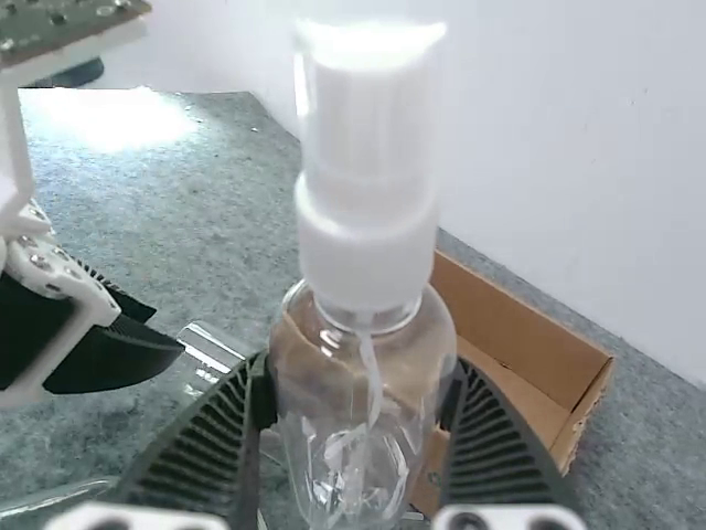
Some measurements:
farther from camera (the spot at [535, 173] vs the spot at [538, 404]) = the spot at [535, 173]
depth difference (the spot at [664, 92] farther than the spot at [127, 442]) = 14.8 centimeters
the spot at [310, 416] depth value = 11.4 centimeters
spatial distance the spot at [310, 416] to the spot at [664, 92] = 39.4 centimeters
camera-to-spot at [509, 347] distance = 35.9 centimeters
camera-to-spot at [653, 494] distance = 29.6 centimeters
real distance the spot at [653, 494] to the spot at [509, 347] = 12.0 centimeters
